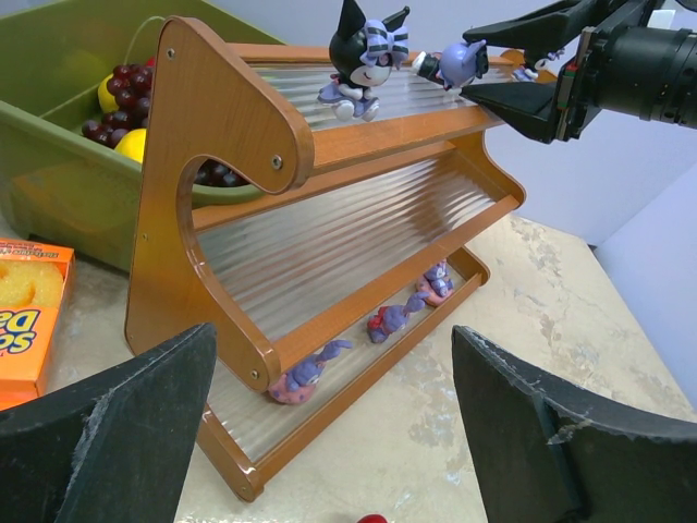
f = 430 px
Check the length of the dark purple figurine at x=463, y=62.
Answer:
About 54 millimetres
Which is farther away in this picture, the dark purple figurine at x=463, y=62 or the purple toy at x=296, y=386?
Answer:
The purple toy
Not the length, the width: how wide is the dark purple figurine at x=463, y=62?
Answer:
About 31 millimetres
